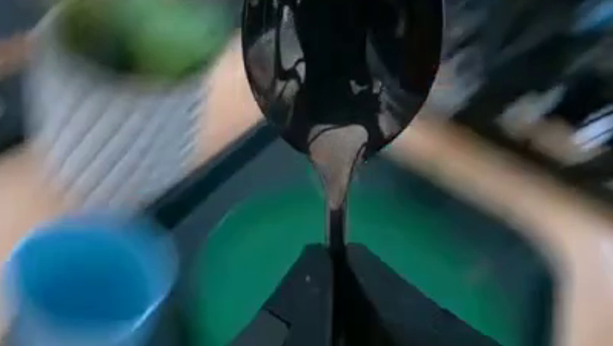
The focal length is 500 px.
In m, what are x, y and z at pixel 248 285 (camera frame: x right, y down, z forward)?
(-0.046, 0.087, 0.381)

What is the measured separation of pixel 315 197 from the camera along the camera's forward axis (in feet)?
1.493

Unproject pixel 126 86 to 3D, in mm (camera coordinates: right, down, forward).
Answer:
(-123, -59, 336)

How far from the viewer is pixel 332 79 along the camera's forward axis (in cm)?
10.7

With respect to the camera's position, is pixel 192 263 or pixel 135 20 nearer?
pixel 135 20

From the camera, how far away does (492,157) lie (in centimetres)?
67.3

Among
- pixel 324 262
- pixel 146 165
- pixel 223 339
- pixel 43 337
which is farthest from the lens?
pixel 146 165

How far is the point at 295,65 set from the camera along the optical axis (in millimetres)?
108

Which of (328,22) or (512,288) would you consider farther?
(512,288)

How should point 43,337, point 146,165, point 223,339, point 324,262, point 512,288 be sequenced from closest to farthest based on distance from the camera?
point 324,262 → point 43,337 → point 223,339 → point 146,165 → point 512,288

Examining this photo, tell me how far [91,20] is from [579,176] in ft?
2.080

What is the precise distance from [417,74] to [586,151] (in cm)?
71.0

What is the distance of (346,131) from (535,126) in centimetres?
70.2

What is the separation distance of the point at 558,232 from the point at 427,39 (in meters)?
0.566

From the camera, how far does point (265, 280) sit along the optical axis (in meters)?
0.394

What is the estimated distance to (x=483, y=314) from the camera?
423 millimetres

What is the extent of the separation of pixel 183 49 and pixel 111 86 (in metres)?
0.057

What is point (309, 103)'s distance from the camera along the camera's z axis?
108 millimetres

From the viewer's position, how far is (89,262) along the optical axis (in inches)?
10.81

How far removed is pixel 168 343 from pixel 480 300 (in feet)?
0.860

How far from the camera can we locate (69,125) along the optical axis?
364 millimetres

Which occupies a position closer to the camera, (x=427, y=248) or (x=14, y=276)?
(x=14, y=276)

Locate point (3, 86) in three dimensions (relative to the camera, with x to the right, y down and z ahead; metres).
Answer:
(-0.293, -0.083, 0.467)
